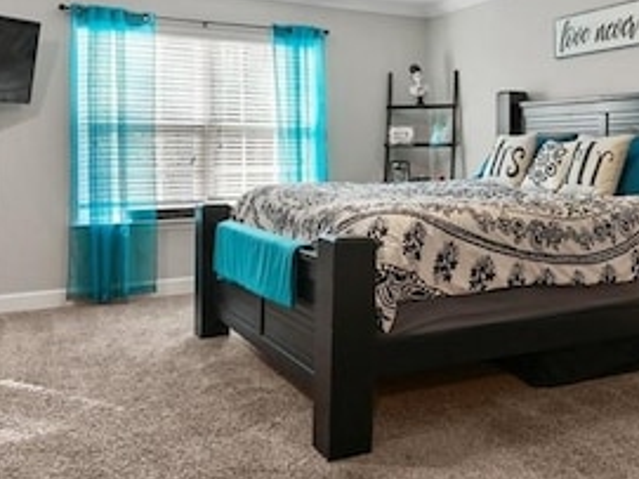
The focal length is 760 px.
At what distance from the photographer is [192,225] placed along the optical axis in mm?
5964

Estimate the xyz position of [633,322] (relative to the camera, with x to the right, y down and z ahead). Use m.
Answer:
(1.43, 0.38, 3.36)

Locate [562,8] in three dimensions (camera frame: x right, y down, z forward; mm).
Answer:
(1646, -1568, 4877)

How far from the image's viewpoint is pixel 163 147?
581cm

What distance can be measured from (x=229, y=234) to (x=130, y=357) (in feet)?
2.58

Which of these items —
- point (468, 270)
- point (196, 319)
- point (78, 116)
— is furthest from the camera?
point (78, 116)

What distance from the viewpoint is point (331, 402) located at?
2.77 meters

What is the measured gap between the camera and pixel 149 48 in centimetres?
565

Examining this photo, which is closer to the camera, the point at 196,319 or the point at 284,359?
the point at 284,359

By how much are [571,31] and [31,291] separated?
3.98 m

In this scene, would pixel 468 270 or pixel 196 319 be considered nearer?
pixel 468 270

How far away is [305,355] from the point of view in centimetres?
319

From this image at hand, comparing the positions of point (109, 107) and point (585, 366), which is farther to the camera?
point (109, 107)

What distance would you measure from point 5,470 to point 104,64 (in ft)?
10.9

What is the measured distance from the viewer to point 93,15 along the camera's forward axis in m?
5.44

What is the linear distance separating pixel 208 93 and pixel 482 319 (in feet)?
11.5

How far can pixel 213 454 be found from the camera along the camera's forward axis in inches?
114

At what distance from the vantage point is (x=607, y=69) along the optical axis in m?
4.52

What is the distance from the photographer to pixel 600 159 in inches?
151

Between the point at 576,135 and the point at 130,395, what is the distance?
9.46 feet

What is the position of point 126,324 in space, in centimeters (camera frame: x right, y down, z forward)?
(-112, 48, 500)

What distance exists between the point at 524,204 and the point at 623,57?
175cm

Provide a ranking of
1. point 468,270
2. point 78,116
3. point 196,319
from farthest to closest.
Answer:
point 78,116 > point 196,319 > point 468,270
